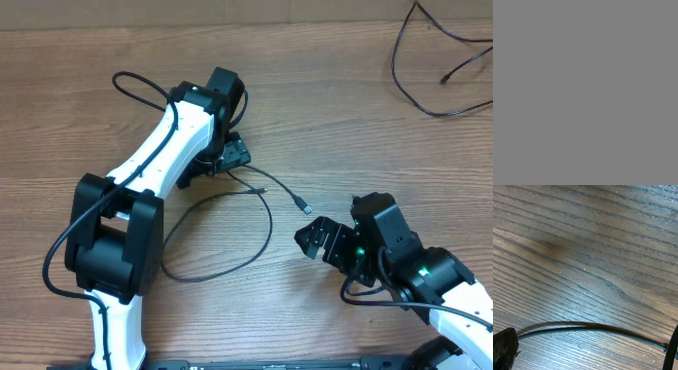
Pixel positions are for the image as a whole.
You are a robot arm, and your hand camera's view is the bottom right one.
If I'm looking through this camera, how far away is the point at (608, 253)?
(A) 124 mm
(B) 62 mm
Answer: A
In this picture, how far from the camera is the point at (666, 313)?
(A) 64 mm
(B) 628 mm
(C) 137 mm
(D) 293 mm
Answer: C
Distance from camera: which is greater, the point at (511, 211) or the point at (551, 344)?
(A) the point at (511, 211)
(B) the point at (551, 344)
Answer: B
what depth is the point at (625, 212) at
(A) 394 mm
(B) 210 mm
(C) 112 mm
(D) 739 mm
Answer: C
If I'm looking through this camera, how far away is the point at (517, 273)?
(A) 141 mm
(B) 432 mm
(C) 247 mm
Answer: A
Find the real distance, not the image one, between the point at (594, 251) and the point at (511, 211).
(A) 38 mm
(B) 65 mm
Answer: B
